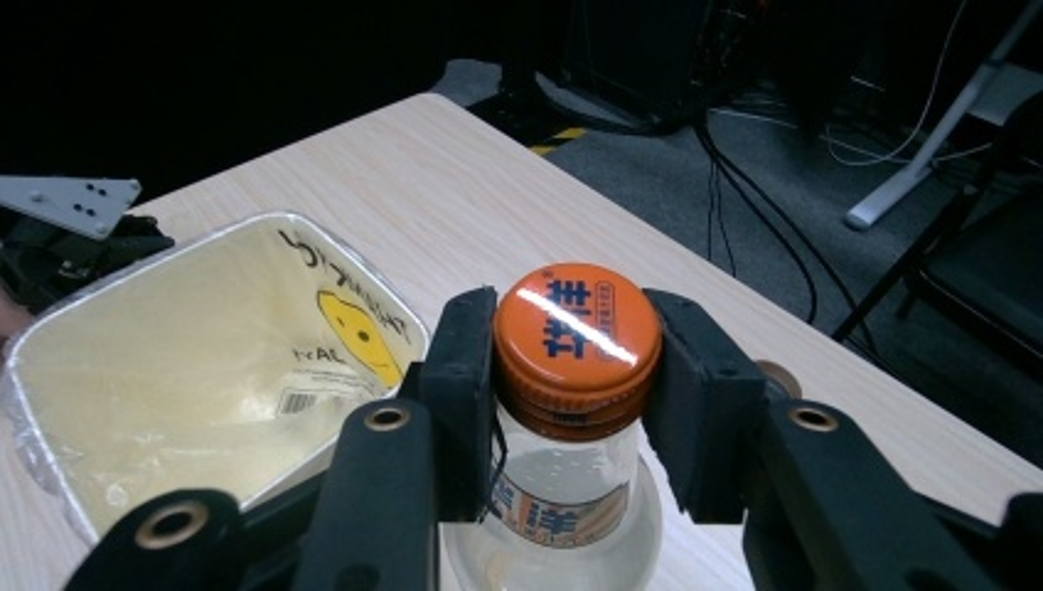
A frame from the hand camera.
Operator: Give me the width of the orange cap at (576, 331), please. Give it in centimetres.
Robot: 2.5 cm
